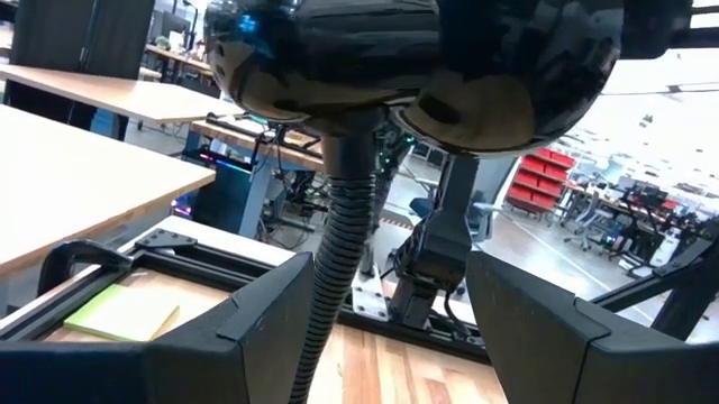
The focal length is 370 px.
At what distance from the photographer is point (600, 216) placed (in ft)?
15.123

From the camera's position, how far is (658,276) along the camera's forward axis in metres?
0.487

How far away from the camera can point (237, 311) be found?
6.8cm

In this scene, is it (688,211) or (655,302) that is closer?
(655,302)

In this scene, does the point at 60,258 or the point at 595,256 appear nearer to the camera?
the point at 60,258

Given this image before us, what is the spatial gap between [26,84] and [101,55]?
66.8cm

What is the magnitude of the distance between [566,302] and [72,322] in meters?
0.412

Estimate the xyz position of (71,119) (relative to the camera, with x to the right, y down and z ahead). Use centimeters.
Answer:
(-143.3, -42.2, 177.5)

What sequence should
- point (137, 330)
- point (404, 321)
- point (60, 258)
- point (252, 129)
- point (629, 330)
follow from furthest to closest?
1. point (252, 129)
2. point (404, 321)
3. point (60, 258)
4. point (137, 330)
5. point (629, 330)

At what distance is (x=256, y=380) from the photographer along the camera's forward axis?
0.209 feet

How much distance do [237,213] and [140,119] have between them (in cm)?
70.7

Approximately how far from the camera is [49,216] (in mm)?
542

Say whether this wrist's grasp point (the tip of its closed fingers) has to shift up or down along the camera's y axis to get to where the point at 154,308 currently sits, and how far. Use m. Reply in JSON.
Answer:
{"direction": "down", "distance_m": 0.092}

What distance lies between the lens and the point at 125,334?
0.341 meters

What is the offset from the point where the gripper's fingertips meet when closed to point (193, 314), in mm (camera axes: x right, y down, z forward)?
(-199, 104, 297)

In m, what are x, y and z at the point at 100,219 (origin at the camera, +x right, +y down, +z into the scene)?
(-0.420, 0.023, 0.580)

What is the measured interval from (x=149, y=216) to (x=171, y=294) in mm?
362

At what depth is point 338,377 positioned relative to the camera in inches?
15.32

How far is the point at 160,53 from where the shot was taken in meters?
3.703

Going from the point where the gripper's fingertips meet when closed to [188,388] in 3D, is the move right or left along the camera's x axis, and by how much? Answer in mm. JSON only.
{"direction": "left", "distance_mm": 31}

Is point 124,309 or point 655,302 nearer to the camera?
point 124,309

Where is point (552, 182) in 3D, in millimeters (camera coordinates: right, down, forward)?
(2524, -299, 4799)

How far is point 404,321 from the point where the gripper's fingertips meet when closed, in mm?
415

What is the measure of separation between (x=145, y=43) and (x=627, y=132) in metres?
5.074

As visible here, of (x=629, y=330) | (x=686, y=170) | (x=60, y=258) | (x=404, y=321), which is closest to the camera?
(x=629, y=330)

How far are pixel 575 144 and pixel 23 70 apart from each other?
5.228 m

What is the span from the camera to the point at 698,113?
4.065 m
